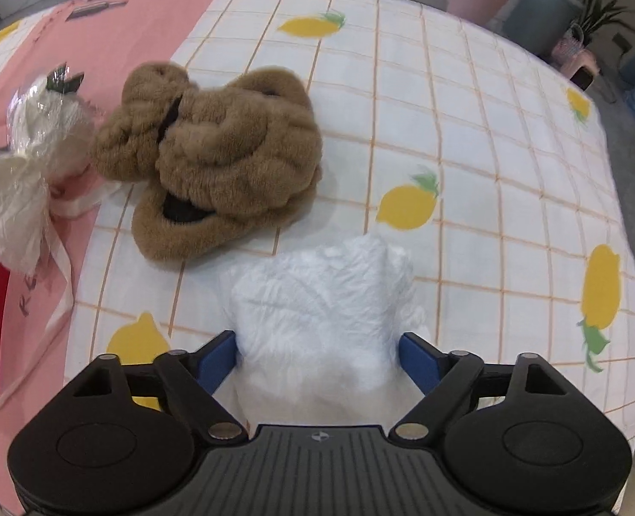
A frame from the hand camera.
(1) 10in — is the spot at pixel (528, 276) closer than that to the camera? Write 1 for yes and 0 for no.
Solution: 1
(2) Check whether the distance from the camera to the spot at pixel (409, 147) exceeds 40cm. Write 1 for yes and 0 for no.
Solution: 0
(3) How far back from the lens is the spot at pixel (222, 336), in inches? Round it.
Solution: 5
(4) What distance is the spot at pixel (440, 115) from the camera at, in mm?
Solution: 211
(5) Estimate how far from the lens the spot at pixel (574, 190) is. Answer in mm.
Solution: 214
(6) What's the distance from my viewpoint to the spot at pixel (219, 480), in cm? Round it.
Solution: 5
